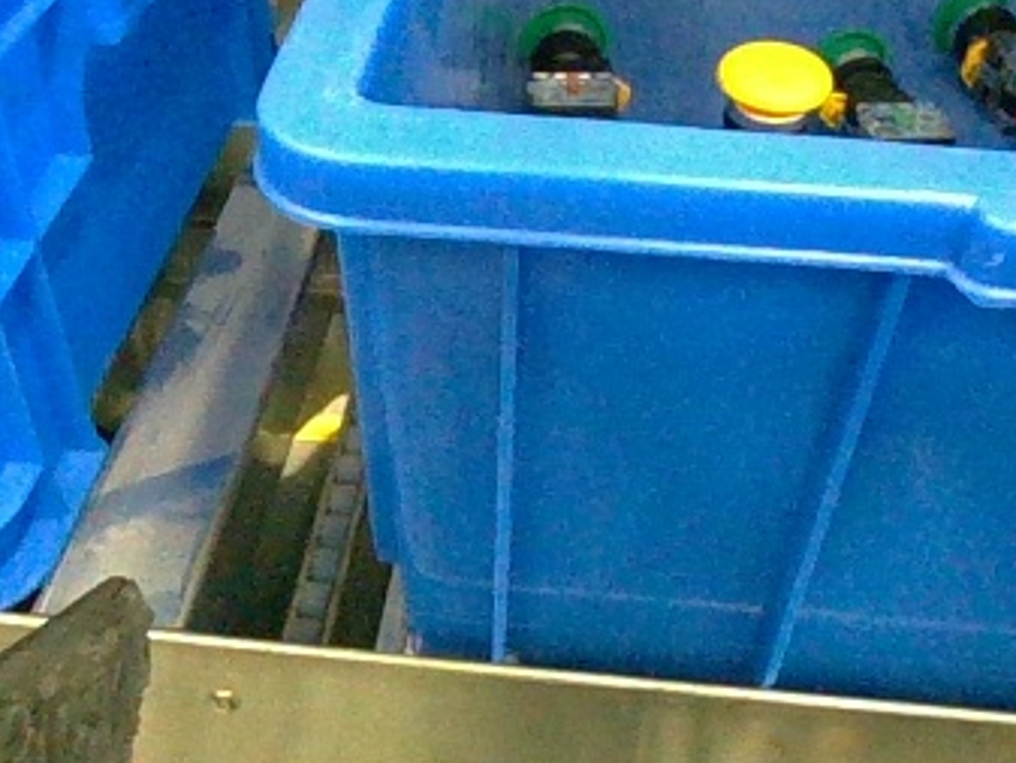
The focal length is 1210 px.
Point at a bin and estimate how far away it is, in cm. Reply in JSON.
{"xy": [734, 405], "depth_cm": 22.5}
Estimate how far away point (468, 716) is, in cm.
29.1
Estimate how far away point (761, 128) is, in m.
0.42
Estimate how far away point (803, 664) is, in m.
0.29
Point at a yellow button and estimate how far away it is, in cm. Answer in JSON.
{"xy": [776, 79], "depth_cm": 42.8}
